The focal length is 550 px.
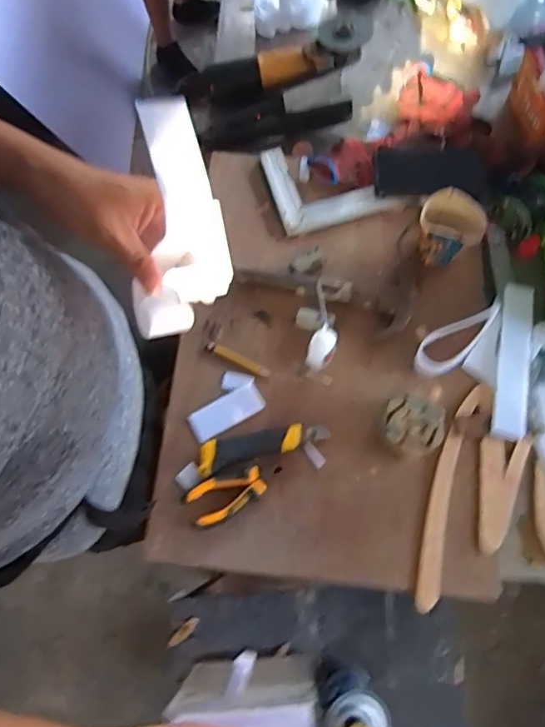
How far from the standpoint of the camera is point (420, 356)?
71.9cm

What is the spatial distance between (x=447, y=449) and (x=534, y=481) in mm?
115

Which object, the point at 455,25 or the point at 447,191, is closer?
the point at 447,191

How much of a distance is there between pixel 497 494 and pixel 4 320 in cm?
58.5

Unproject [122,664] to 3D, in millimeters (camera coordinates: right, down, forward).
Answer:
(-339, 674, 1312)

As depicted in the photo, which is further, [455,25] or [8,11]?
[8,11]

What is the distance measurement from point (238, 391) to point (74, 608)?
0.985 metres

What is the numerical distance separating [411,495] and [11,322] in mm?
497

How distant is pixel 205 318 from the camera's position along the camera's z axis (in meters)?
0.765

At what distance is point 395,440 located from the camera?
667 millimetres

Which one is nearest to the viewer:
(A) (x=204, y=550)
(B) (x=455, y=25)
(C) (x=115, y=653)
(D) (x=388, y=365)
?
(A) (x=204, y=550)

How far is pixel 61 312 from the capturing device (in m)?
0.418

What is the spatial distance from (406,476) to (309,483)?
0.389 feet

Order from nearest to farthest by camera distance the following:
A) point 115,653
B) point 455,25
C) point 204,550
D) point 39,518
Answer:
point 39,518, point 204,550, point 455,25, point 115,653

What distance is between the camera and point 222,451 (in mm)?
704

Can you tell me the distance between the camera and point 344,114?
2.736 ft

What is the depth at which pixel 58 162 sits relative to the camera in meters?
0.415

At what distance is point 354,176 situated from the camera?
83.5 cm

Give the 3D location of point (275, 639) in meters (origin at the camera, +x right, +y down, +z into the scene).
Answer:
(0.005, 0.393, 0.831)

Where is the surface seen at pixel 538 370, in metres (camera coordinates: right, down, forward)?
(0.351, 0.007, 0.727)

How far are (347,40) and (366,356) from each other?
1.613 feet

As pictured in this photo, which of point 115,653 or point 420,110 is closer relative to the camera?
point 420,110

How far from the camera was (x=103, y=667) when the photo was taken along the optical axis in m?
1.300
